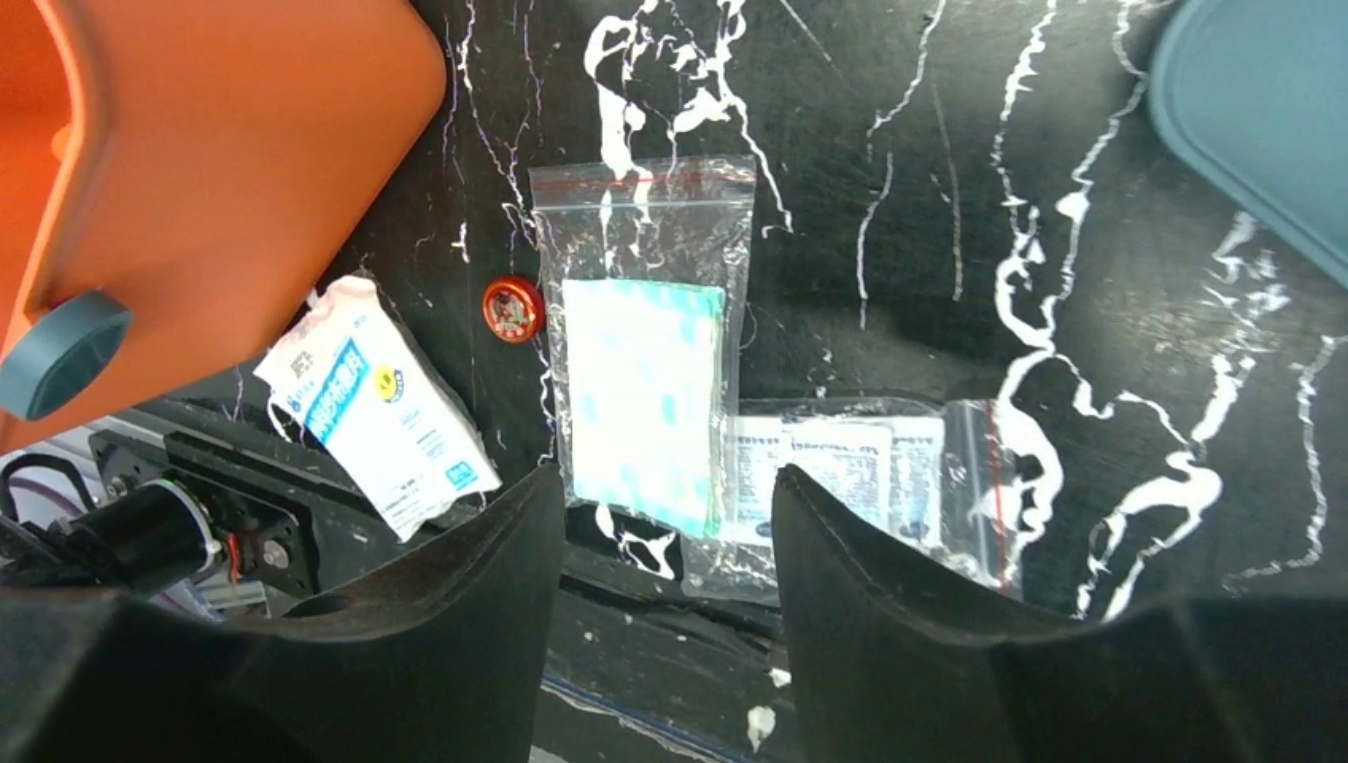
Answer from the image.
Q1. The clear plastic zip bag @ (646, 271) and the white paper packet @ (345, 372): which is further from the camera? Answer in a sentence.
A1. The white paper packet is further away.

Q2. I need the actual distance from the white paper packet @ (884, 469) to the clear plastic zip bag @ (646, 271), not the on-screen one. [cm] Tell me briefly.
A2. Roughly 10.8cm.

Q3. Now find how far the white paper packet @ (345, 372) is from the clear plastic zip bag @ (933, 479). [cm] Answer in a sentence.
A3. They're about 24.7cm apart.

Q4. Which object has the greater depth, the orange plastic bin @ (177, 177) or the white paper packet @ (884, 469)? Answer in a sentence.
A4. It's the white paper packet.

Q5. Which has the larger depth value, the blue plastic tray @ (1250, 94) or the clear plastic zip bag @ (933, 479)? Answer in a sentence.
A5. The clear plastic zip bag, it's more distant.

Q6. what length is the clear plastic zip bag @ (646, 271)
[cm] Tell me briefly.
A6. Around 12.7cm, longest side.

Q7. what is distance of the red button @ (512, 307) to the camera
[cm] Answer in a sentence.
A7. The depth is 26.9cm.

